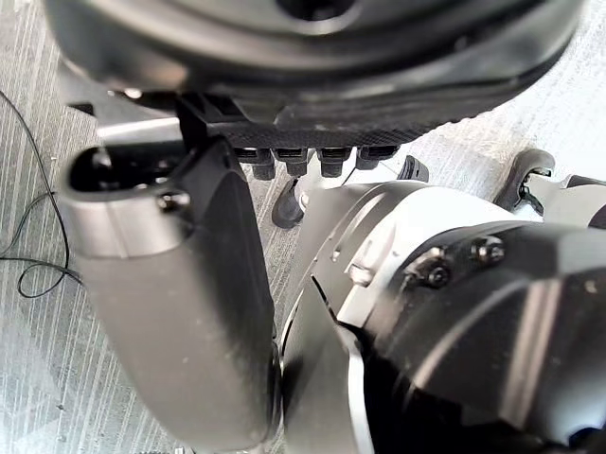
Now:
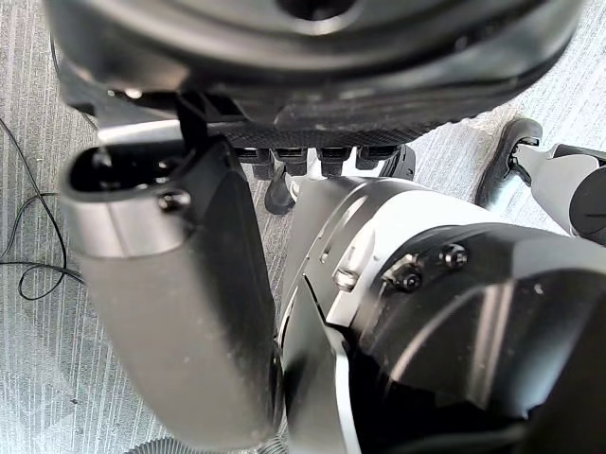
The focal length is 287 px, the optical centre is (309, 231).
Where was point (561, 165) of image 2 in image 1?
[576, 194]
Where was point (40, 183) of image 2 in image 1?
[52, 182]
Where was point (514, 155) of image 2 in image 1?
[526, 185]
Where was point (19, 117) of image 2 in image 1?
[39, 116]
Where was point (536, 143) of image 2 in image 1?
[548, 174]
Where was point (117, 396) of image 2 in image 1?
[105, 405]
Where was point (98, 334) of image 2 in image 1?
[92, 338]
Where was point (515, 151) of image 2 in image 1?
[527, 181]
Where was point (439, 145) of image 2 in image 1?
[450, 170]
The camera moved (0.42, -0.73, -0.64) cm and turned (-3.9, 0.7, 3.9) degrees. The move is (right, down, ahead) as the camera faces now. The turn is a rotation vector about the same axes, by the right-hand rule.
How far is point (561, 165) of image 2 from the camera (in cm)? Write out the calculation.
Match in image 1: (576, 194)
Lens distortion: small
Without the rotation = (576, 194) rotated by (3.9, -0.7, -3.9) degrees = (569, 156)
Shift in y = 156 − 165 = -9 px, too small to triangulate
Estimated depth ≈ 40.5 cm
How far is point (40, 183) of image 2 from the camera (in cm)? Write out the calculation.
Match in image 1: (52, 182)
Lens distortion: small
Without the rotation = (52, 182) rotated by (3.9, -0.7, -3.9) degrees = (39, 179)
Shift in y = 179 − 183 = -4 px, too small to triangulate
Estimated depth ≈ 61.4 cm
